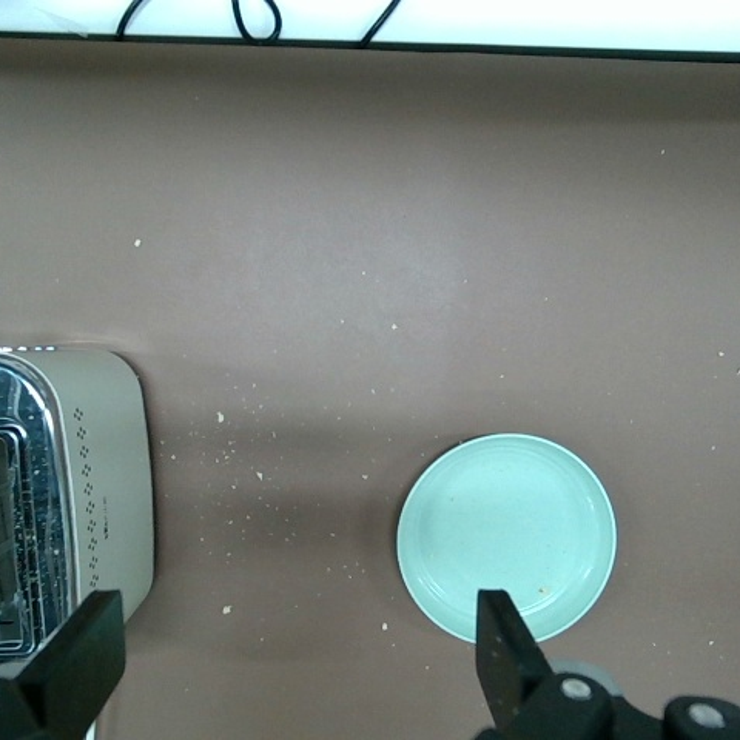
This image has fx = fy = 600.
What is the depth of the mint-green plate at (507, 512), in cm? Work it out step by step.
Physical size ≈ 19.8 cm
Edge pixels: (398, 538), (615, 538)
Size in the image = 615 − 398 = 217 px
Distance = focal length × physical size / size in the image = 600 × 19.8 / 217 = 54.7 cm
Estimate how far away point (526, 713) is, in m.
0.098
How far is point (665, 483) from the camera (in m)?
0.557
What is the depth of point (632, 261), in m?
0.544
